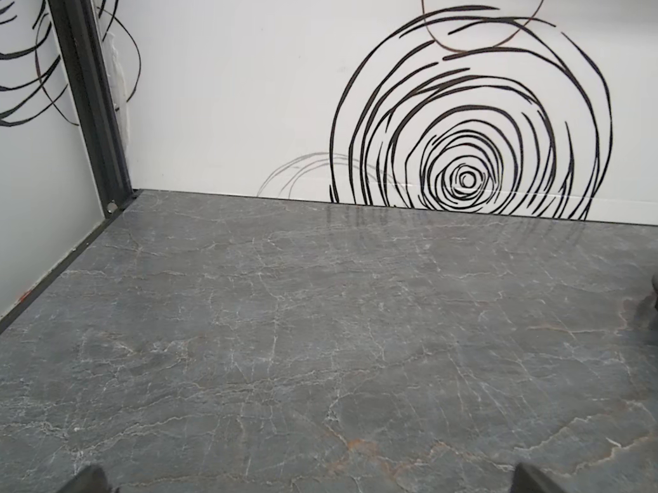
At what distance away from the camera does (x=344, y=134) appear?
0.504 m

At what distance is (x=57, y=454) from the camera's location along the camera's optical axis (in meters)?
0.232

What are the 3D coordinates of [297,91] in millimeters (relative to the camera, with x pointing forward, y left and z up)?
(487, 38, 167)

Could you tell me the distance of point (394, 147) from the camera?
1.662 feet

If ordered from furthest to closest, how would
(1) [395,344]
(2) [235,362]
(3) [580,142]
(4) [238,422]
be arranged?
(3) [580,142]
(1) [395,344]
(2) [235,362]
(4) [238,422]

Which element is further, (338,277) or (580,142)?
(580,142)

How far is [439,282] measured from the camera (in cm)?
37.4

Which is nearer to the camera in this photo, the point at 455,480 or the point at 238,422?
the point at 455,480

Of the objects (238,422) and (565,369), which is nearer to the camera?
(238,422)

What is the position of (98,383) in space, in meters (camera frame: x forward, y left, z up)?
(0.272, 0.151, -0.083)

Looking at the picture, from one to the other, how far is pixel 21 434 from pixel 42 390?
30 mm

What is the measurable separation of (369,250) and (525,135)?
9.14 inches

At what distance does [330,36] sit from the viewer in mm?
459

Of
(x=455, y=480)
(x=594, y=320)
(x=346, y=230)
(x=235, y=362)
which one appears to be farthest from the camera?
(x=346, y=230)

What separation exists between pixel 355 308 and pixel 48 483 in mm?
219

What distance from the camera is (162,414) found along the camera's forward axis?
256mm

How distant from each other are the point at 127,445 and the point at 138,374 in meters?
0.049

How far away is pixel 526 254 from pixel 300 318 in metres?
0.234

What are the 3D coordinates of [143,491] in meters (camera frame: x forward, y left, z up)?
(0.218, 0.097, -0.119)

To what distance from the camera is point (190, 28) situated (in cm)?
46.6

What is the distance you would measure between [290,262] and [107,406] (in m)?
0.183

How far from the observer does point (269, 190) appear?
1.771 ft

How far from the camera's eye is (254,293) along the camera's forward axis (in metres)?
0.353
